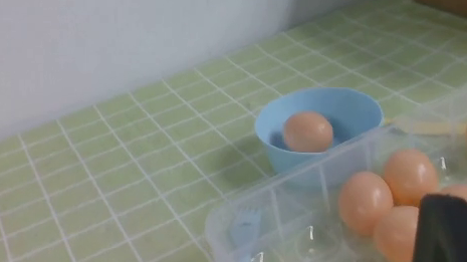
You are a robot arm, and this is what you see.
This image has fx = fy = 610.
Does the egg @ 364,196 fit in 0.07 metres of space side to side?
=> Yes.
